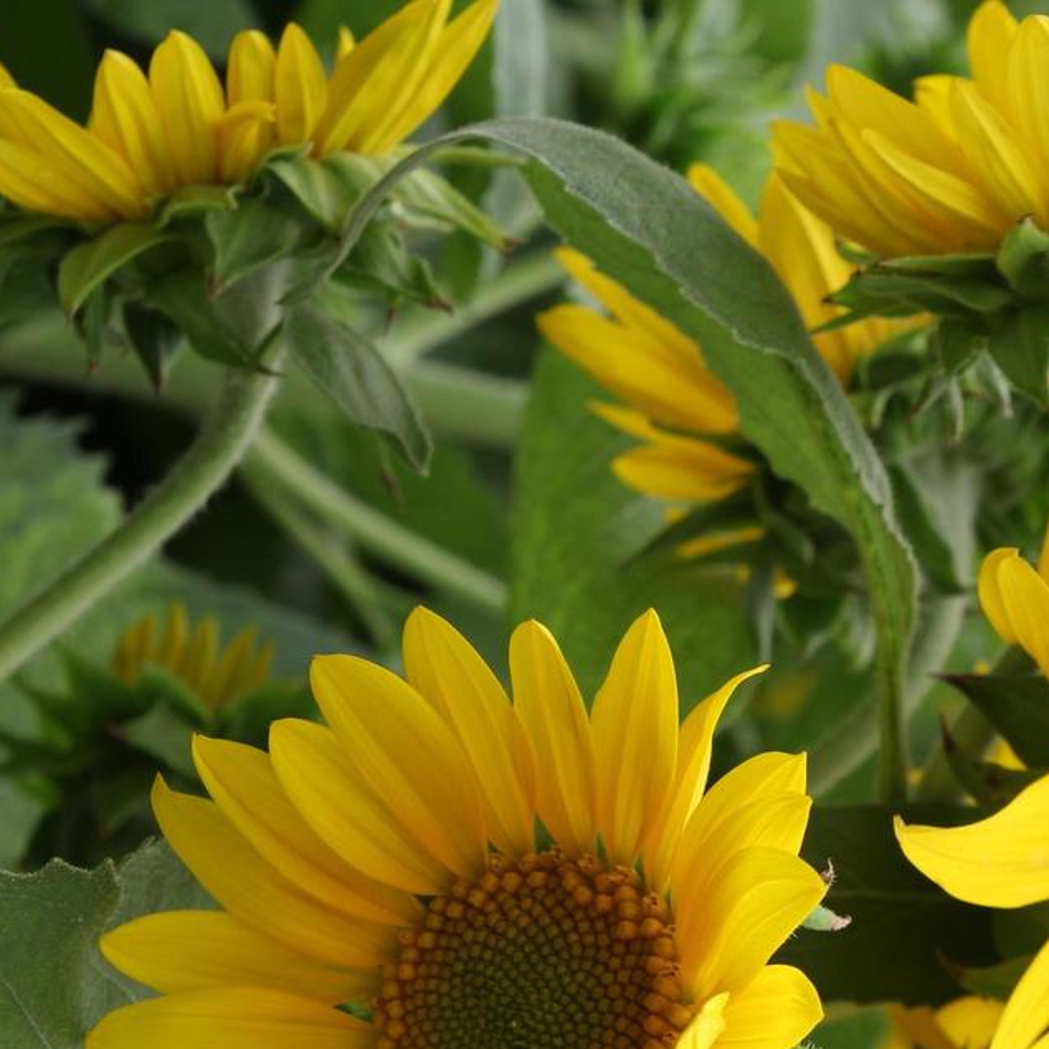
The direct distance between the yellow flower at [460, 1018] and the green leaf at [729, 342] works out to 4.6 inches.
